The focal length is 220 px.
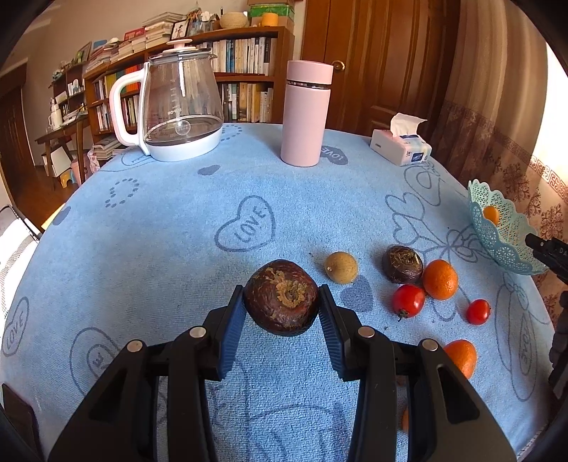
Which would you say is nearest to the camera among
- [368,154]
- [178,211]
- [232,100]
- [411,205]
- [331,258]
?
[331,258]

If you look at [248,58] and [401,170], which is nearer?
[401,170]

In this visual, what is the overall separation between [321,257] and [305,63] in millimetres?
242

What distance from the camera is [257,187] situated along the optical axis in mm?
268

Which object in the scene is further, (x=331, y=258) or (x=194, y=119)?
(x=194, y=119)

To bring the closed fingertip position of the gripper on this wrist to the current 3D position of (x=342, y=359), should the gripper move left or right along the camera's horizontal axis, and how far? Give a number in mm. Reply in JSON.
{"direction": "right", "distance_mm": 22}

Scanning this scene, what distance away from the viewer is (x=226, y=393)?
109 mm

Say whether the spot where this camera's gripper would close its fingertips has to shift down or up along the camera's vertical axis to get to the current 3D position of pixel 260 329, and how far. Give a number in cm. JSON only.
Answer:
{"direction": "down", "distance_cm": 3.3}

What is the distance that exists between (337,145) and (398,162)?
5.14 inches

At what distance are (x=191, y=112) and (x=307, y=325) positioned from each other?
0.342m

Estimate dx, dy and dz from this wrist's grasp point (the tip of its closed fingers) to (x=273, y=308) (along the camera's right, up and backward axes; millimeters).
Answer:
(-4, -1, 29)

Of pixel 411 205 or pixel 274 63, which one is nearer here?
pixel 411 205

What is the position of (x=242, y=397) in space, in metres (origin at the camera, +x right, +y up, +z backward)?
(-0.025, -0.103, -0.108)

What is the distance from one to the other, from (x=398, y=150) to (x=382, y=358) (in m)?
0.419

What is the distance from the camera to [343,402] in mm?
109

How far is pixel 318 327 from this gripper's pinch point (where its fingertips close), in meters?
0.048

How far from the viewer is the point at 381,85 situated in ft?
2.908

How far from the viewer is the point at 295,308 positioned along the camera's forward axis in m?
0.105

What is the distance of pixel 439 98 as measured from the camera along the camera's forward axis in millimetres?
786

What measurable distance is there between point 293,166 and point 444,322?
28.7 centimetres

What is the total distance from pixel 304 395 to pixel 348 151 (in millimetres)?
404

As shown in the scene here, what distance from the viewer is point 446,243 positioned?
0.228m

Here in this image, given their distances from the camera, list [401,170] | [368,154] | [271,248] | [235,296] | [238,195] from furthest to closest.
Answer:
1. [368,154]
2. [401,170]
3. [238,195]
4. [271,248]
5. [235,296]

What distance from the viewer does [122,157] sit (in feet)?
1.005

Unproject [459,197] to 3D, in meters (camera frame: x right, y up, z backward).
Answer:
(0.353, 0.075, -0.325)

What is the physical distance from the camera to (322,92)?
0.249 meters

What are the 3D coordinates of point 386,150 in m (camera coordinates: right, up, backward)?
(0.218, 0.174, -0.394)
